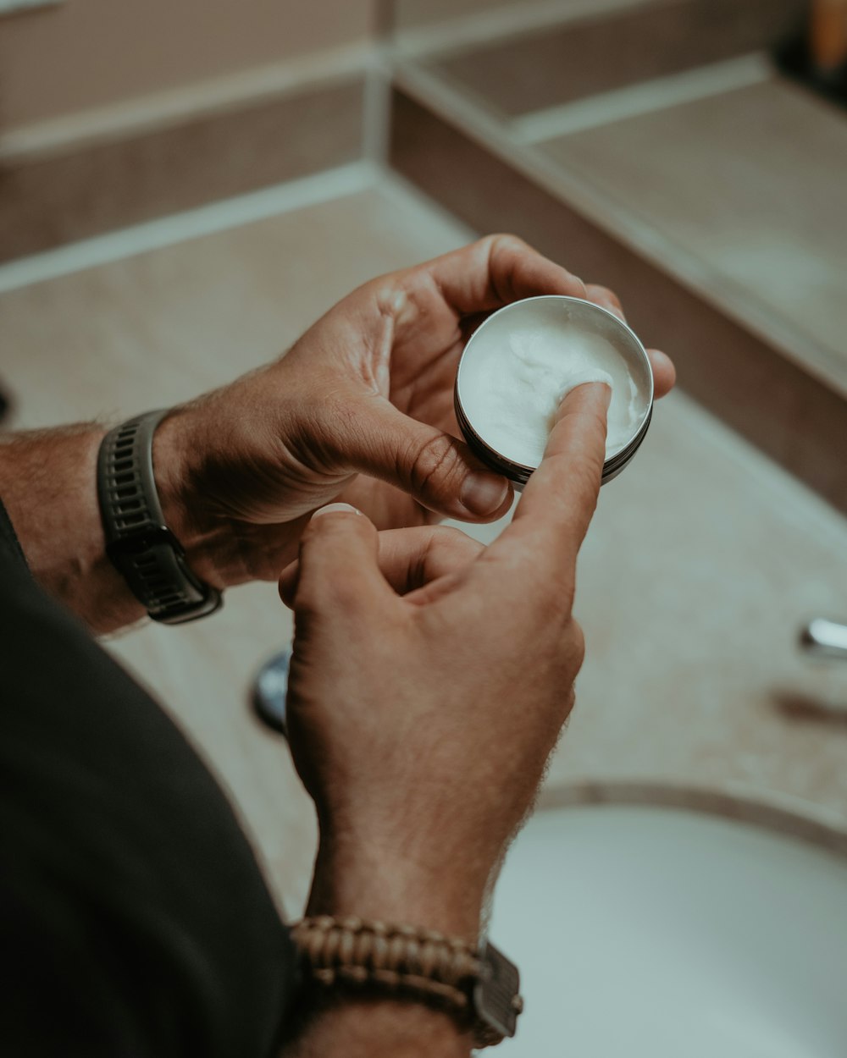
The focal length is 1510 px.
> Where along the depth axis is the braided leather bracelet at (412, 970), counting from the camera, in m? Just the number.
0.401
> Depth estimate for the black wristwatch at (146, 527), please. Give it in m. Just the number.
0.576
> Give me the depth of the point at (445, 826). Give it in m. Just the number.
0.418
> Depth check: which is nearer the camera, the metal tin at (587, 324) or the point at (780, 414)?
metal tin at (587, 324)
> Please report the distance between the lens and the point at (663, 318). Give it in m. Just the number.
0.796
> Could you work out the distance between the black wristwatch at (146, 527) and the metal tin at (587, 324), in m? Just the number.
0.186
